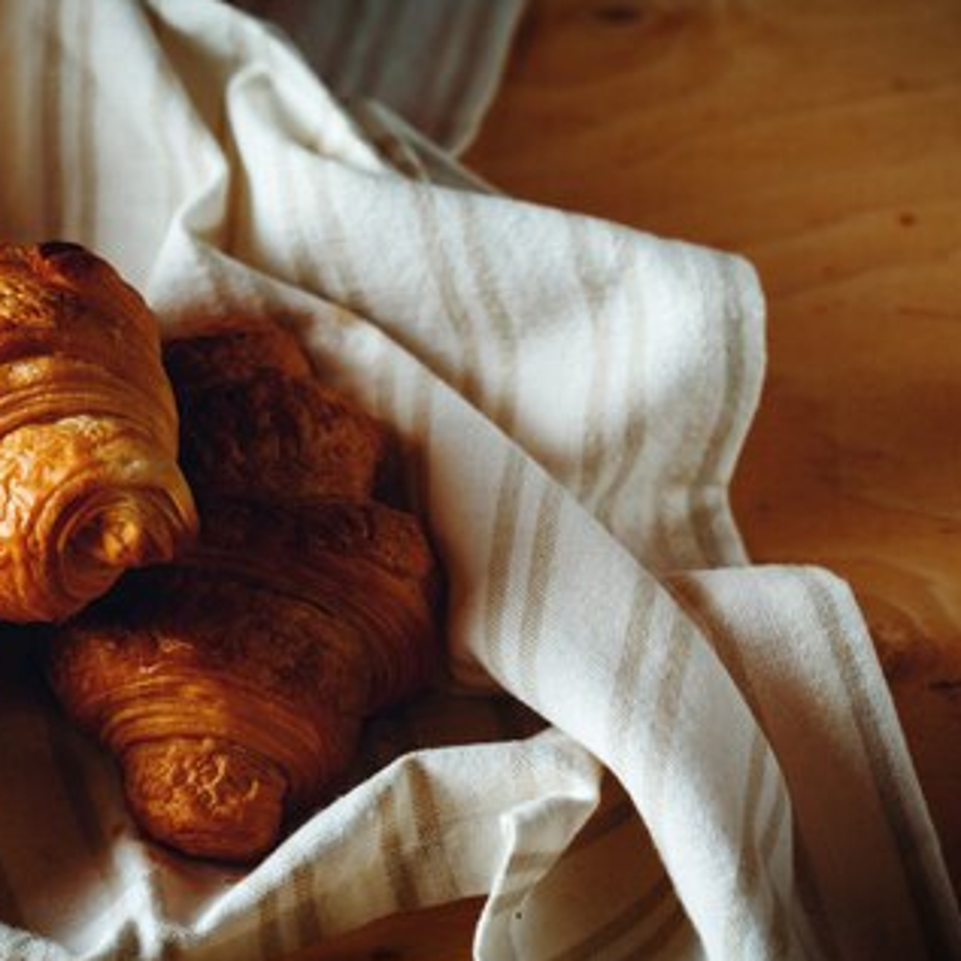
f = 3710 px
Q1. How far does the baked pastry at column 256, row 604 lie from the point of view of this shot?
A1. 829 mm.

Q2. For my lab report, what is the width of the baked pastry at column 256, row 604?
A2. 71 mm.

